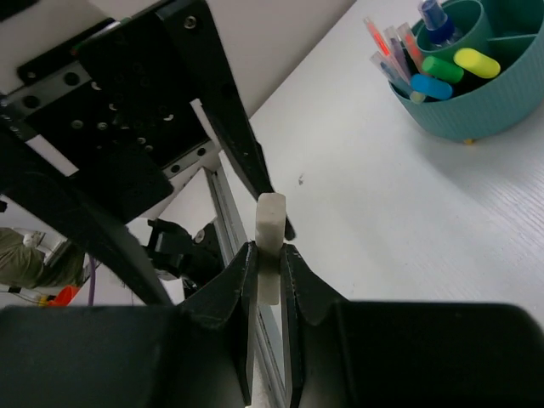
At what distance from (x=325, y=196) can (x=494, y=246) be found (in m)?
0.23

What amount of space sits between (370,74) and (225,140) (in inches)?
18.57

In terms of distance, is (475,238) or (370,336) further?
(475,238)

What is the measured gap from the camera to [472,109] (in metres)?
0.32

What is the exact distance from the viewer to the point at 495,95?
0.31 meters

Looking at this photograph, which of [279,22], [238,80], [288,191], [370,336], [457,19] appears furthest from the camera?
[238,80]

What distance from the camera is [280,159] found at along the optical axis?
0.63m

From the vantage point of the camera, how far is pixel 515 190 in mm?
332

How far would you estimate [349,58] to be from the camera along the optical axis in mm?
619

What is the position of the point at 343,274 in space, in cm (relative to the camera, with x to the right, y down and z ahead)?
(9.6, 9.2, 42.8)

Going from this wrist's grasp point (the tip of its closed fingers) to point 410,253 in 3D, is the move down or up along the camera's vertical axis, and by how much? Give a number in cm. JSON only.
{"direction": "down", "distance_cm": 3.7}

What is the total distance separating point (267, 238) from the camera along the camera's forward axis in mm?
137

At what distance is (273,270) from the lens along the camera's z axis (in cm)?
14.7

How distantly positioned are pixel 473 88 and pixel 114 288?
2.714 feet

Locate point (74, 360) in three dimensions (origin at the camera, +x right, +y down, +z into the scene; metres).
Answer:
(-0.018, 0.015, 0.031)

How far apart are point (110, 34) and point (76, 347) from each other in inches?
5.86

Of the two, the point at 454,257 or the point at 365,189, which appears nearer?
the point at 454,257

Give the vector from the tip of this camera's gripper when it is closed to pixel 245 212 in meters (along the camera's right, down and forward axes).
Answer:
(-0.045, -0.003, 0.486)

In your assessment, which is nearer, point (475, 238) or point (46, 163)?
point (46, 163)

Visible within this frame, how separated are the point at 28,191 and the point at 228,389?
130 mm

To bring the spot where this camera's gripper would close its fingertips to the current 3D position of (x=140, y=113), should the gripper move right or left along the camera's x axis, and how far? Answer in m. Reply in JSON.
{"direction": "left", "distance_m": 0.066}

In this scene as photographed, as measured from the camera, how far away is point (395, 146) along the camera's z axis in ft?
1.51

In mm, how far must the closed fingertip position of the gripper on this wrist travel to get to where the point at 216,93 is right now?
78

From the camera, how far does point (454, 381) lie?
29 mm

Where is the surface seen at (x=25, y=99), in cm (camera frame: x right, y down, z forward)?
(-10.7, -4.6, 14.6)

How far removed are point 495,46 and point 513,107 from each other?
6.2 centimetres

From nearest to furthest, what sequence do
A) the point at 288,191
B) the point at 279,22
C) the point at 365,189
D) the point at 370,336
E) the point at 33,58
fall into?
the point at 370,336 → the point at 33,58 → the point at 365,189 → the point at 288,191 → the point at 279,22
